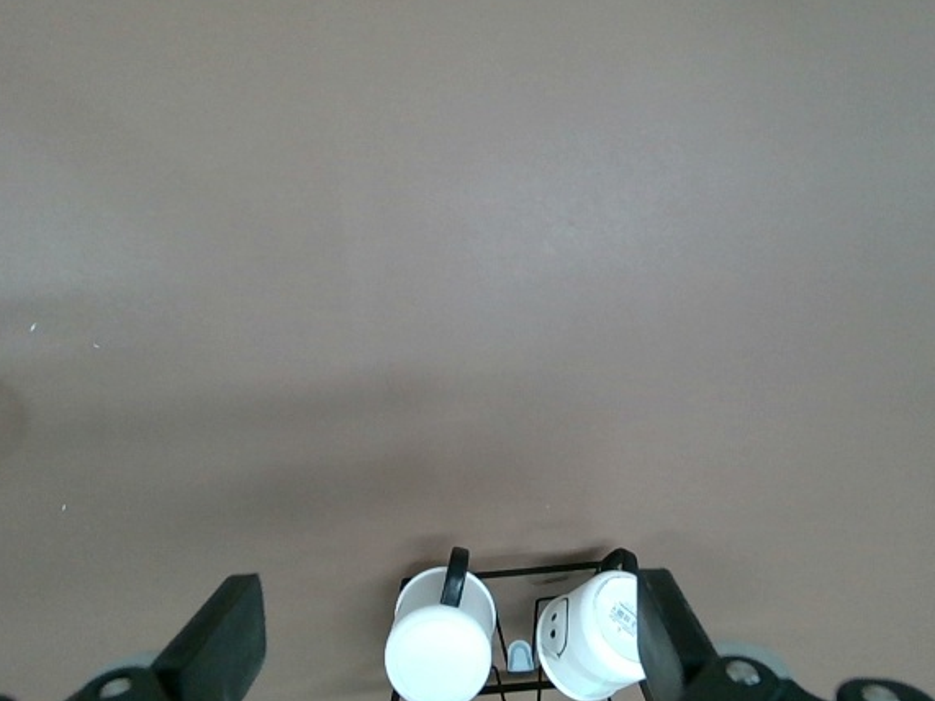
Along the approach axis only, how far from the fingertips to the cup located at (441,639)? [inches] approximately 12.6 inches
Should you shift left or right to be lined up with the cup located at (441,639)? left
